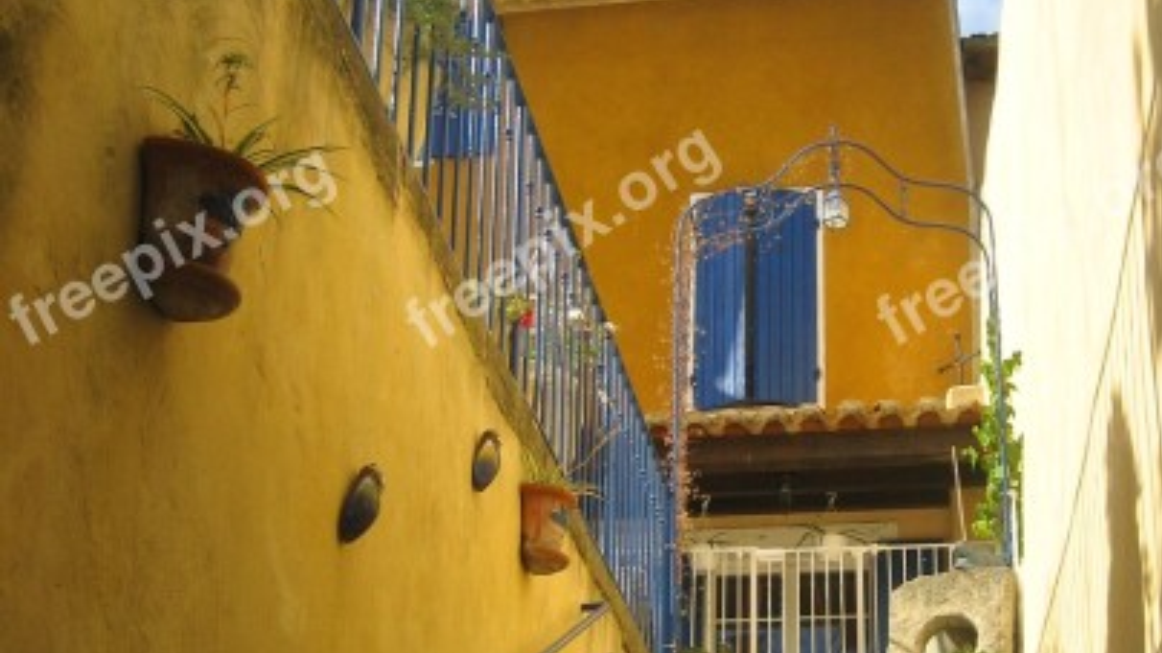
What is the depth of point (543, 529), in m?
6.836
